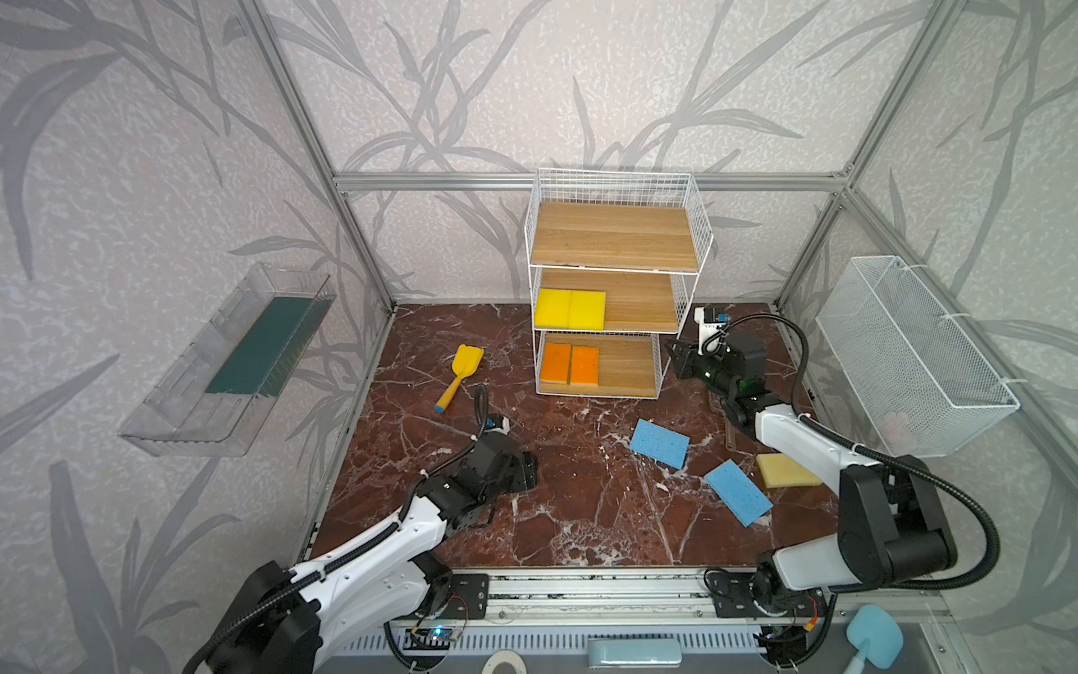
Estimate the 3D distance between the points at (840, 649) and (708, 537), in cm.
25.6
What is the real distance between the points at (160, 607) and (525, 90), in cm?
104.1
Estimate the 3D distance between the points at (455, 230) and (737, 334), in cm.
75.3
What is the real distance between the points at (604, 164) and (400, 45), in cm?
46.4
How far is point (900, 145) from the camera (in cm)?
84.3
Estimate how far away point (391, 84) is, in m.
0.82
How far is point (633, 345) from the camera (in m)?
1.13
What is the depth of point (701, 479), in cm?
89.7
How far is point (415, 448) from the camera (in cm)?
94.2
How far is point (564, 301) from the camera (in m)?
0.86
